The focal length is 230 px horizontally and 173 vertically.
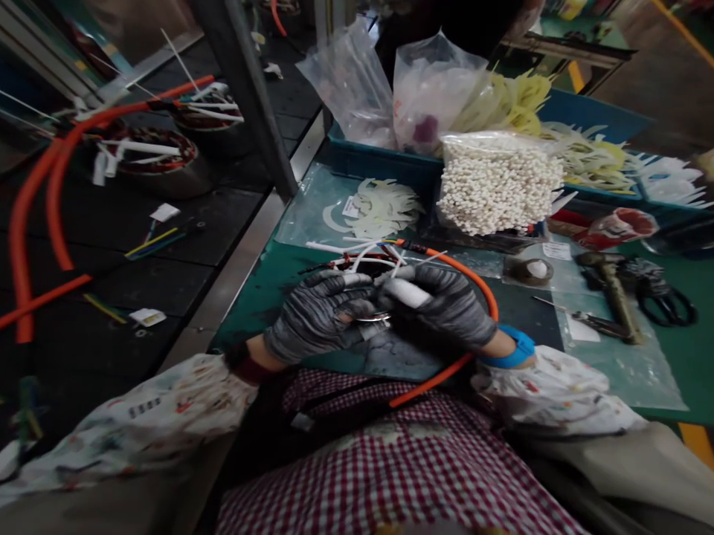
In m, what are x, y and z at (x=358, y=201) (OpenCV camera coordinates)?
(0.004, -0.163, 0.437)

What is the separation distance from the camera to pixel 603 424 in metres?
0.22

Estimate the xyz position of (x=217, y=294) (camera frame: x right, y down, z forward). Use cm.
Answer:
(-20.7, 5.3, 35.9)

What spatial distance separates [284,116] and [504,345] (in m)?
0.72

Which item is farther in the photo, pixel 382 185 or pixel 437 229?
pixel 382 185

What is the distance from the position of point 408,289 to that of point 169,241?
1.235 ft

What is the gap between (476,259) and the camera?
0.41 metres

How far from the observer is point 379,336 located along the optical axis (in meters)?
0.34

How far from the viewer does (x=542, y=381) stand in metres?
0.21

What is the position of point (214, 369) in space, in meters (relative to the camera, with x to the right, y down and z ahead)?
(-0.147, 0.141, 0.250)

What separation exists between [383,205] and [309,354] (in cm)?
33.4

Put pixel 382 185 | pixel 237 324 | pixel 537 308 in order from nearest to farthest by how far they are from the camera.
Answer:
pixel 237 324
pixel 537 308
pixel 382 185

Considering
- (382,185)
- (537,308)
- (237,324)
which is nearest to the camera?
(237,324)

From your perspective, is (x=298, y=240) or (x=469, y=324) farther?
(x=298, y=240)

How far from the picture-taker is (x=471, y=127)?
327mm

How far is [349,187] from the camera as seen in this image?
0.46m

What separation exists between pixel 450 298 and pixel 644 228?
1.623 feet

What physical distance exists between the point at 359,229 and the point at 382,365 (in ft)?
0.93

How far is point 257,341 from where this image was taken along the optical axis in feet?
0.87

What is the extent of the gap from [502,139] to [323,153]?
335mm

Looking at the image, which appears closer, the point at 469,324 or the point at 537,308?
the point at 469,324

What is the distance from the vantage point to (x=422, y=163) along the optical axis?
0.40 m

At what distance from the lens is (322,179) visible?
462 millimetres
